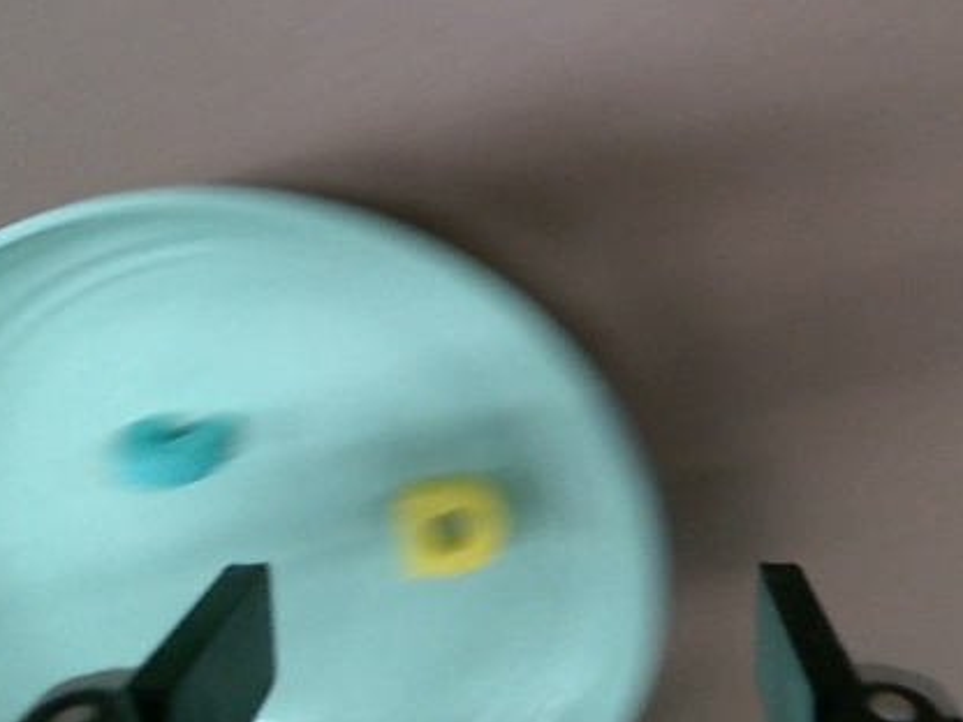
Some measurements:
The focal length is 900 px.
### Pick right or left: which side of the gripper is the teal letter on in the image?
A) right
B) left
B)

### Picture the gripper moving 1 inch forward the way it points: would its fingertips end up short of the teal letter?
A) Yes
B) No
A)

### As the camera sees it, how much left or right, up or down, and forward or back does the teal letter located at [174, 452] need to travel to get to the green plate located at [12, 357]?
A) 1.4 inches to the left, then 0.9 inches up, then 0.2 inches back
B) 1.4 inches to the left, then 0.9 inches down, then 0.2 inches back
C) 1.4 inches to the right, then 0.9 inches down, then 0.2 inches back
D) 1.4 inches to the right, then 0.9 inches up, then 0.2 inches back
A)

